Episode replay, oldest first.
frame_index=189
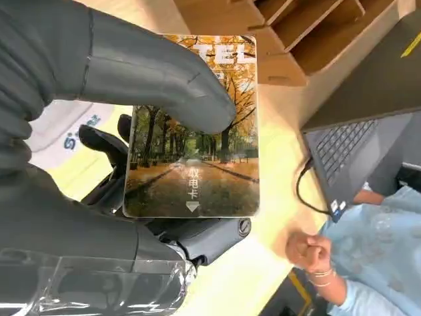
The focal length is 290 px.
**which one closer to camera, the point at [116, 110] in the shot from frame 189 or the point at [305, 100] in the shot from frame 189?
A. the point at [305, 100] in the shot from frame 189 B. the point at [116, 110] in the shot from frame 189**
B

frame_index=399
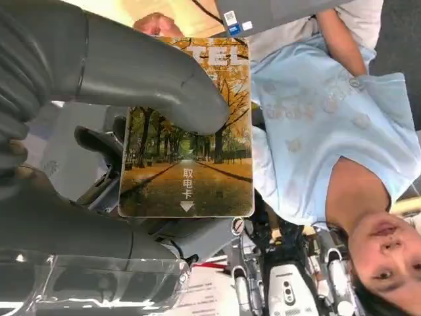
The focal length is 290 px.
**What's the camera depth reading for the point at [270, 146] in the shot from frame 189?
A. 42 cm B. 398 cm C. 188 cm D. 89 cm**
A

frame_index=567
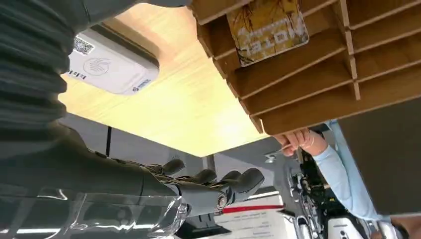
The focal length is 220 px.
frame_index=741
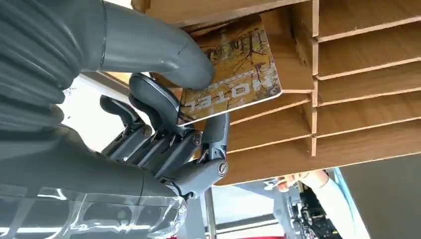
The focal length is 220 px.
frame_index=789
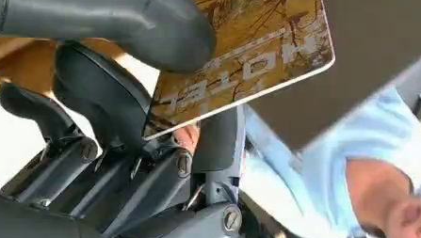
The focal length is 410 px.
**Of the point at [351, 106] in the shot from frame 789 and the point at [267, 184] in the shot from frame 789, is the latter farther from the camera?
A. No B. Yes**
B

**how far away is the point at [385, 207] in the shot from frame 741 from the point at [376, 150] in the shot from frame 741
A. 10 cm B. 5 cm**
A

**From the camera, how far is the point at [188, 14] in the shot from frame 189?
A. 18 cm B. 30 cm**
B

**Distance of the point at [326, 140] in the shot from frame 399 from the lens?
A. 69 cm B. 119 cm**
A

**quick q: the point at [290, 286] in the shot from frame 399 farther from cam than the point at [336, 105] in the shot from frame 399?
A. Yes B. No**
A

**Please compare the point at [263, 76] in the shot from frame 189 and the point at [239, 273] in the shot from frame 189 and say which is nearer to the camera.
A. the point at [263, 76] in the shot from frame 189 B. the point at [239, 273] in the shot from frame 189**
A

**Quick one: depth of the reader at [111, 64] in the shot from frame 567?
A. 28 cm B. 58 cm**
A

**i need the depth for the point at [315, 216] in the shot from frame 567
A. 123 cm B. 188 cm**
B

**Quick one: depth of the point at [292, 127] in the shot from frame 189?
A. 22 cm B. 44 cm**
B

